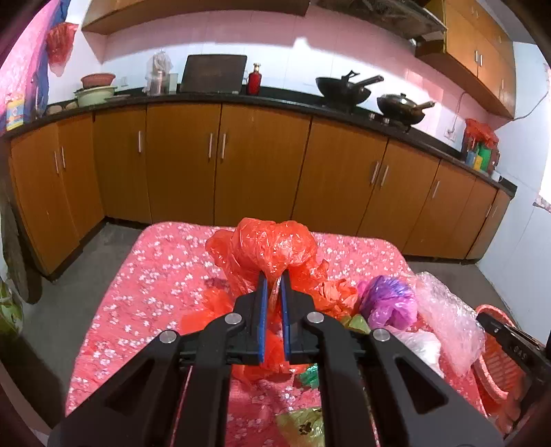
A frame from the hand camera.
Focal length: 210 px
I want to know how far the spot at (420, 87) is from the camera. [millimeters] About 1095 mm from the camera.
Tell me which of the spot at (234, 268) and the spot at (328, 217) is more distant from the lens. That would be the spot at (328, 217).
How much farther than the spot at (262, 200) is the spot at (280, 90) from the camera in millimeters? That's about 191 mm.
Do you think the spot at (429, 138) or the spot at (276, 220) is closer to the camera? The spot at (276, 220) is closest.
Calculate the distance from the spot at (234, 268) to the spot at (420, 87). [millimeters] That's roughly 1846 mm.
